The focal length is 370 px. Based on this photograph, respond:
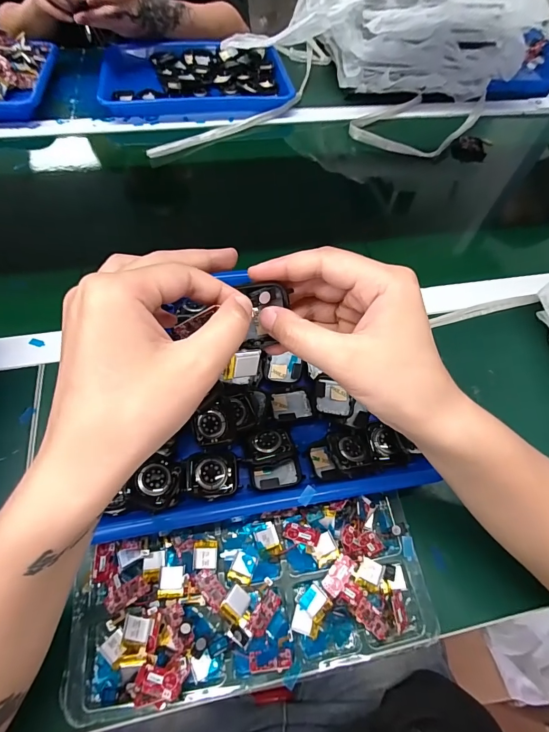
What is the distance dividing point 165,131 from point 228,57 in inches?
10.52

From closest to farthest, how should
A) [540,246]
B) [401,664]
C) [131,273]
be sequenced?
[131,273] → [401,664] → [540,246]

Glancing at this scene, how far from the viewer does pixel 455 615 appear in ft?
0.954

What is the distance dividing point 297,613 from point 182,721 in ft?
0.809

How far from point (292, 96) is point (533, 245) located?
2.848 feet

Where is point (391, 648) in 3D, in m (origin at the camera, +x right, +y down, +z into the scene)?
(0.085, 0.206, 0.269)

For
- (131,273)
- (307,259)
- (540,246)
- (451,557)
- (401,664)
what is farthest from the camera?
(540,246)

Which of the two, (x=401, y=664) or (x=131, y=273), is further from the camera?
(x=401, y=664)

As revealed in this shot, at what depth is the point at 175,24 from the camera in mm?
713

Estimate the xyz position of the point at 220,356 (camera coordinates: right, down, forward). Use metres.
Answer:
(-0.024, -0.004, 0.166)

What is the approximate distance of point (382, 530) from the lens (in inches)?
12.29

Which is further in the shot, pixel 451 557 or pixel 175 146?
pixel 175 146

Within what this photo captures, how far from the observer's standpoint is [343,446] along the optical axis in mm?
311

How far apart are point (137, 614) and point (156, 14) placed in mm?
923

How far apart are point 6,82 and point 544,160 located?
1274 millimetres

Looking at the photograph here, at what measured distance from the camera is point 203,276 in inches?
7.24

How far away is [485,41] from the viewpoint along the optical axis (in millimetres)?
619

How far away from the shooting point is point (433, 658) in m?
0.432

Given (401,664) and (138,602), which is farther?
(401,664)

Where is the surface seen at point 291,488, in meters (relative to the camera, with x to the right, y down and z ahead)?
(0.014, 0.101, 0.305)

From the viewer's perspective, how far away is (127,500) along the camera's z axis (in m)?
0.273

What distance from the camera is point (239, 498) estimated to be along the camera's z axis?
0.299 meters

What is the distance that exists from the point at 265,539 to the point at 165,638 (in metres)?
0.095
